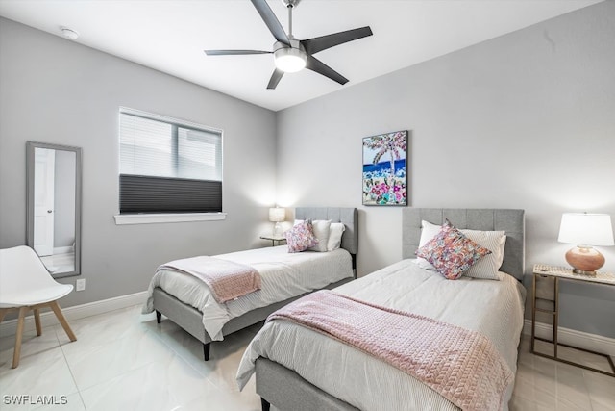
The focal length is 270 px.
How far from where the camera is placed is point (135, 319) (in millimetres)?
2854

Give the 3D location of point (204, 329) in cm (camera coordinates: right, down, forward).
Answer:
(-80, 96, 210)

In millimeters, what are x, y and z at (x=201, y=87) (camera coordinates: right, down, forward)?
(-1483, -1651, 3799)

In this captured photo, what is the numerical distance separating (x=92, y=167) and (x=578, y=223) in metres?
4.44

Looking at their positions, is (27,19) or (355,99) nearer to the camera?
(27,19)

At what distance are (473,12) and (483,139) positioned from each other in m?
1.12

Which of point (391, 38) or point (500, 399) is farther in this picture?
point (391, 38)

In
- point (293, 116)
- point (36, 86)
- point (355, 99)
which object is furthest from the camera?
point (293, 116)

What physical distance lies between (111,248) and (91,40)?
217cm

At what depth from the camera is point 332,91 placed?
3.96m

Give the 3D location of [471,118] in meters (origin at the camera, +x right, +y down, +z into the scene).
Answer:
(1.69, -0.89, 2.80)

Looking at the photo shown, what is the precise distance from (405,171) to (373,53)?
1.35 meters

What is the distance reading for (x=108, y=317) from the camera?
2.89 m

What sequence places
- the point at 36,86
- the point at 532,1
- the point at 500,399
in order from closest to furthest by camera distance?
the point at 500,399 < the point at 532,1 < the point at 36,86

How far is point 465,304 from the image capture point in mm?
1677

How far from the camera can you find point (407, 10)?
2285 mm

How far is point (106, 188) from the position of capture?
3.02m

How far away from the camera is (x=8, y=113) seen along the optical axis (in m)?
2.46

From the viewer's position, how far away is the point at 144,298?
330 cm

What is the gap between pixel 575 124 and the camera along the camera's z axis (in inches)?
90.8

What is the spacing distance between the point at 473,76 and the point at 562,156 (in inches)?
44.0

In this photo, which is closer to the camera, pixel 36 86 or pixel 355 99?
pixel 36 86

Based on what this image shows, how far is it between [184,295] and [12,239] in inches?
68.3
